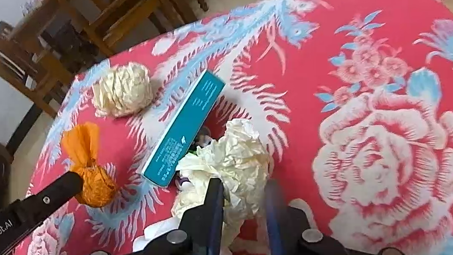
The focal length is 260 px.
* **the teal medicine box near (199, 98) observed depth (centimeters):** 18.4
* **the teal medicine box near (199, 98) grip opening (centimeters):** 2.0
